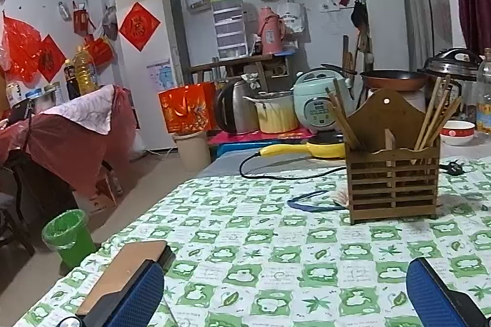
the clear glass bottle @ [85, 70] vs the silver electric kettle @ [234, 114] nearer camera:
The silver electric kettle
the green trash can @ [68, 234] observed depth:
108.2 cm
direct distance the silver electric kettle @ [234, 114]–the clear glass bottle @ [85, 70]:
115.3 cm
